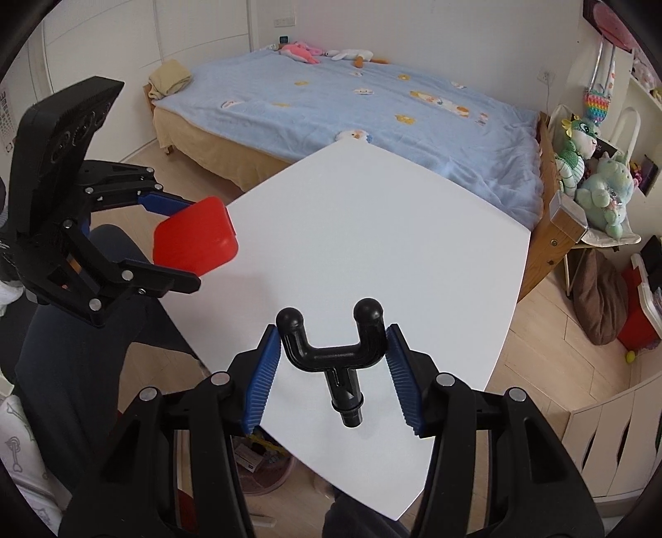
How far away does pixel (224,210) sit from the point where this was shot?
Estimated at 6.6 in.
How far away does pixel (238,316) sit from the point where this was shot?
Estimated at 8.4 in.
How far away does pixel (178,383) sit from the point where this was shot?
Estimated at 23.0 in.
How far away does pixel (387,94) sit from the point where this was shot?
Estimated at 32.2 in.
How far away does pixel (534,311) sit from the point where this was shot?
Estimated at 29.0 in.
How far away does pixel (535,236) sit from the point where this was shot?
Estimated at 12.2 in.
